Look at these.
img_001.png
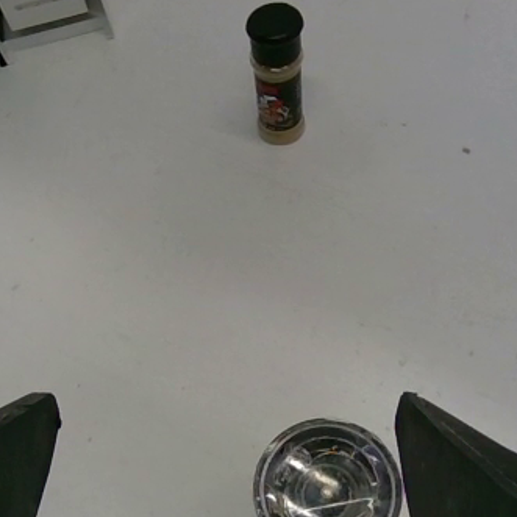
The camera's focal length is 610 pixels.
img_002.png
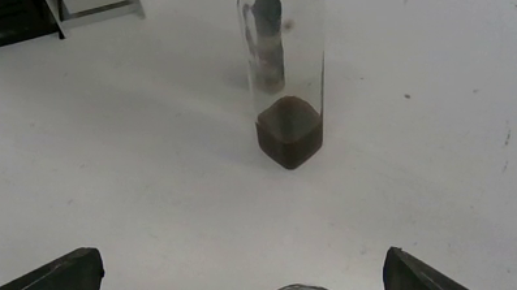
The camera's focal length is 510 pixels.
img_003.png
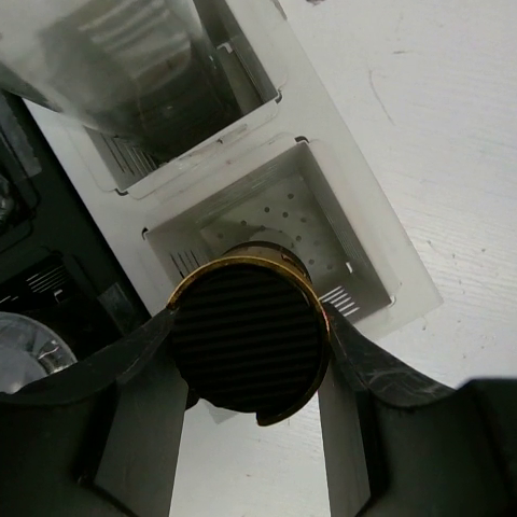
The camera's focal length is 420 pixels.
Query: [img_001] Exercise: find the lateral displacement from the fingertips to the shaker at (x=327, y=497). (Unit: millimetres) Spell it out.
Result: thirty-nine millimetres to the right
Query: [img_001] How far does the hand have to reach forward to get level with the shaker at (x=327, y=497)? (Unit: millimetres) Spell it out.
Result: thirty-two millimetres
